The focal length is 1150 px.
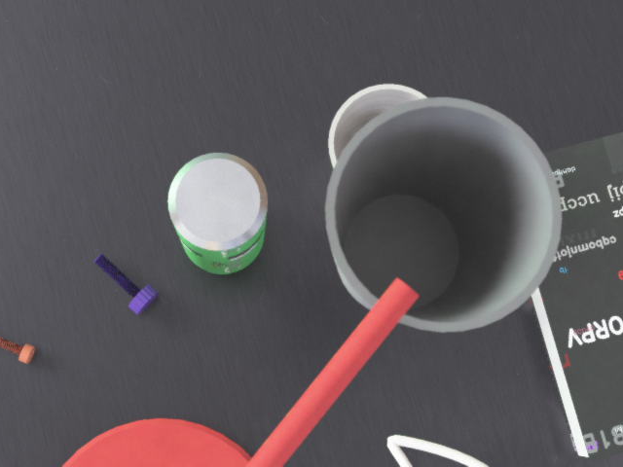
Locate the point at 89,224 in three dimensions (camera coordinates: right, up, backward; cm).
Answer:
(-14.3, 0.6, -73.9)

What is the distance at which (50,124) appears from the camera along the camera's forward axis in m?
0.746

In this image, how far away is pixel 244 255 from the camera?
667 millimetres

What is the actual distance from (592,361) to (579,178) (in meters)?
0.115

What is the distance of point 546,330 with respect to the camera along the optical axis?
2.405 feet

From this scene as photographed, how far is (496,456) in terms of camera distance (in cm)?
73.3

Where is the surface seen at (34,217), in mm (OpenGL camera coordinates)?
(-178, 10, -737)

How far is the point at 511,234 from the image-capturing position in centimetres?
41.3

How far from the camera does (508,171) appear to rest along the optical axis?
0.401 m

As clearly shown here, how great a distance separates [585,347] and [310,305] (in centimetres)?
17.4

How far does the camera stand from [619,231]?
727 millimetres

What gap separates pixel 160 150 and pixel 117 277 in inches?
3.50

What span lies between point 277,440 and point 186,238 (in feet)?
0.931

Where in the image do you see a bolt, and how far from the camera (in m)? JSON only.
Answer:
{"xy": [126, 283], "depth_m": 0.722}

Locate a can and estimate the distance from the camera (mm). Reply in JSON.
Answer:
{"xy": [219, 212], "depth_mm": 609}

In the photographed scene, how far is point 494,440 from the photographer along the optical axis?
28.91 inches

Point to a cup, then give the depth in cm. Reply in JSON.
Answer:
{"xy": [444, 212], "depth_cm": 47.6}
